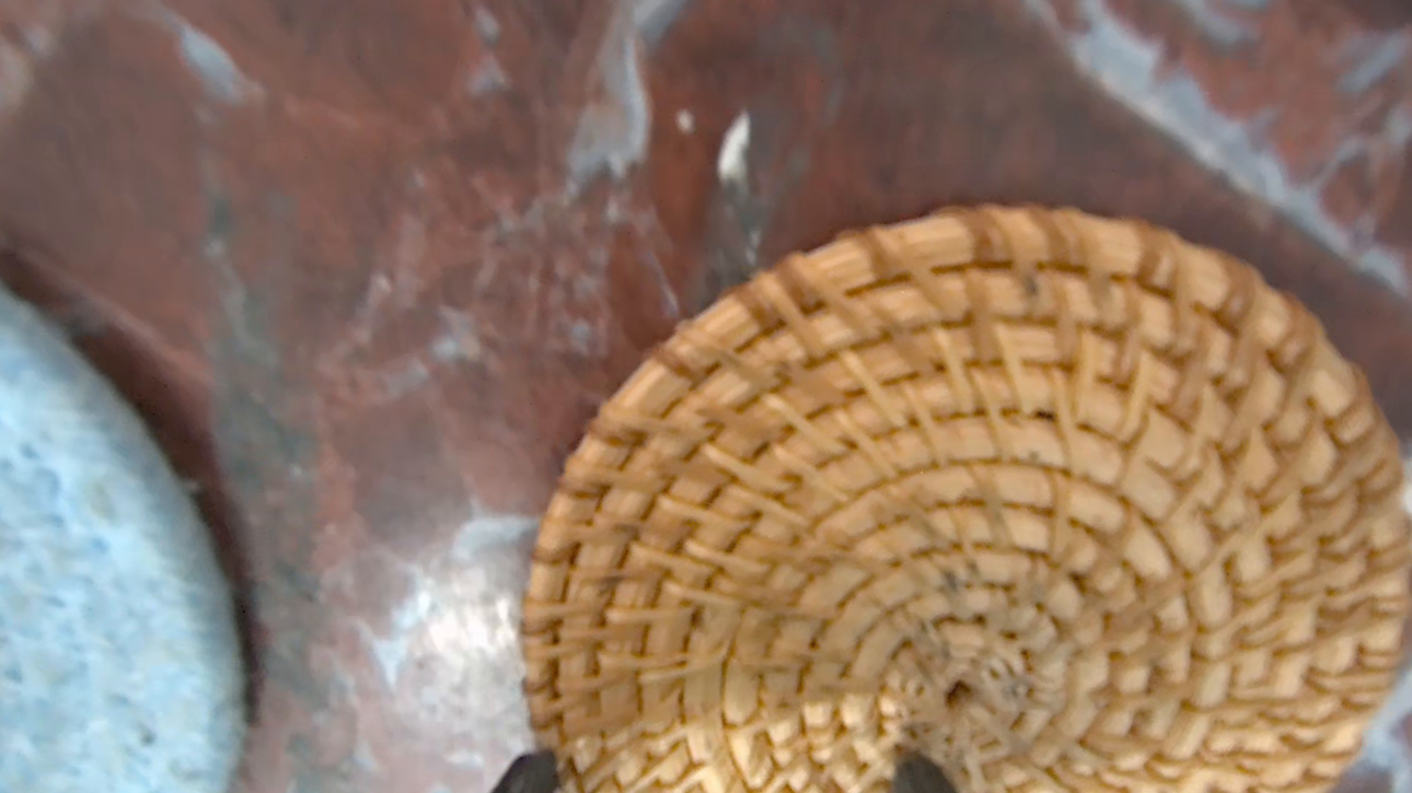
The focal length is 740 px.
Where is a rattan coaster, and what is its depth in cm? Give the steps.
Location: (973, 571)
Edge pixels: (528, 663), (1407, 522)
Span in the image = sqrt((1407 - 528)^2 + (663 - 522)^2) = 890 px
Actual span: about 10.2 cm
Distance from the camera = focal length * actual span / span in the image = 740 * 10.2 / 890 = 8.5 cm
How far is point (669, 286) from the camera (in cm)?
7.9
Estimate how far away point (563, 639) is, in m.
0.085
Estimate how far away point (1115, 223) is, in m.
0.075
